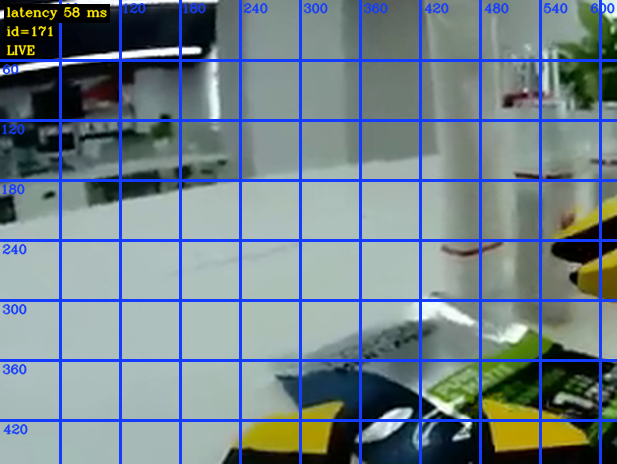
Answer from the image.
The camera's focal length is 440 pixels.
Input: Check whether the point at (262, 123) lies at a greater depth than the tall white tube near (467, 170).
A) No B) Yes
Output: B
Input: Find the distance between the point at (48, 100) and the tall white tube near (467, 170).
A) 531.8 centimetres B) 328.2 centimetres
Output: A
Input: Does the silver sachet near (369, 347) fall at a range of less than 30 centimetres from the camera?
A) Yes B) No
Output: A
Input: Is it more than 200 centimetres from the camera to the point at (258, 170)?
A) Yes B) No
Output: A
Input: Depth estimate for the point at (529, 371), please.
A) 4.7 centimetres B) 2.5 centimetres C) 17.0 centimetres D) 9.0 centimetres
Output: C
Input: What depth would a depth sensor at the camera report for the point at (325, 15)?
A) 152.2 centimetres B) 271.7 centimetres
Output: B
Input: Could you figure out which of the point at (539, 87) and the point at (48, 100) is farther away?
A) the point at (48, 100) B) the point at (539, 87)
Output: A
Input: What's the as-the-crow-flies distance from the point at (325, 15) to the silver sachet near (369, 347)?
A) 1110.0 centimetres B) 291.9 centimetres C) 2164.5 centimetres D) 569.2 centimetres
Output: B
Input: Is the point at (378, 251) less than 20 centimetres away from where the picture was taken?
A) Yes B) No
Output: B
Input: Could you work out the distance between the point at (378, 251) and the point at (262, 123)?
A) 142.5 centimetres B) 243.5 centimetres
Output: B
